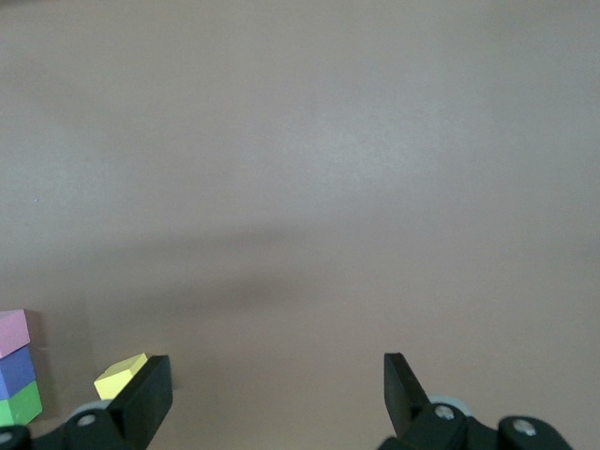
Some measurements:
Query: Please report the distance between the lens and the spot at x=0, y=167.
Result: 596 mm
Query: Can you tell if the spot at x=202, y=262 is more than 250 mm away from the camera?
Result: yep
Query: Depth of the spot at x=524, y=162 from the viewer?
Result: 592 mm
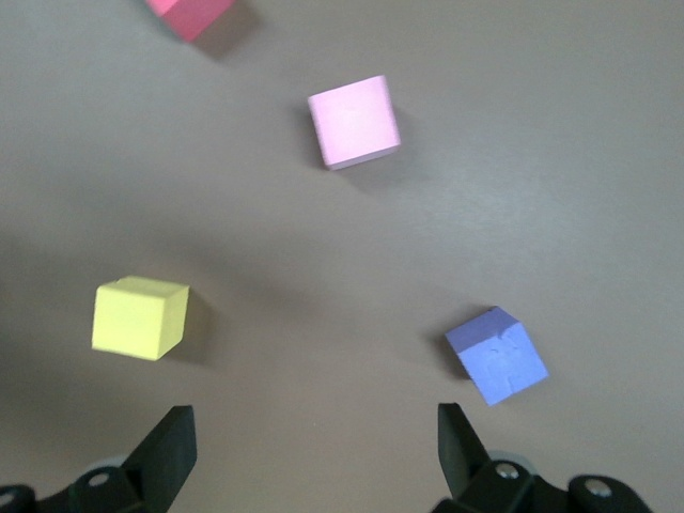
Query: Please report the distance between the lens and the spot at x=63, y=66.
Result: 404 mm
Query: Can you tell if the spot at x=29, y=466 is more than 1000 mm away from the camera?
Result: nope
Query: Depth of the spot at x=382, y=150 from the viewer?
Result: 349 mm
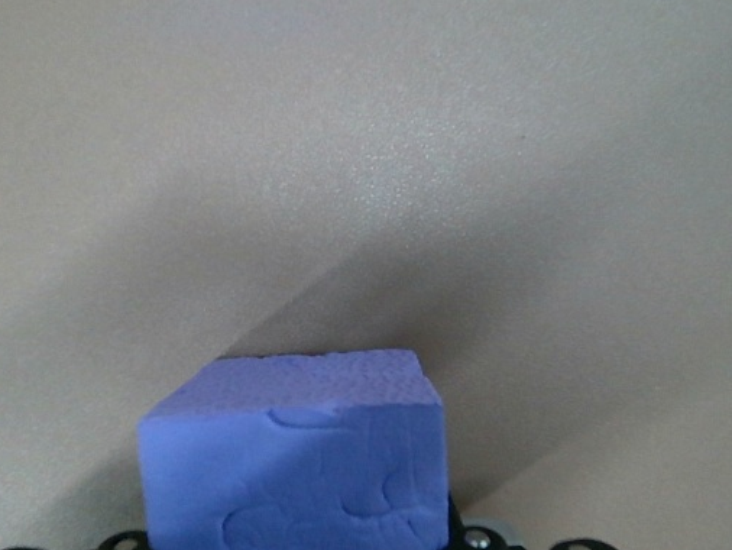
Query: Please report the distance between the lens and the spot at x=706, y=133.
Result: 165 mm
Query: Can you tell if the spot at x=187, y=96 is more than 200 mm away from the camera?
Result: nope
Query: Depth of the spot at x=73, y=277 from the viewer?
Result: 161 mm
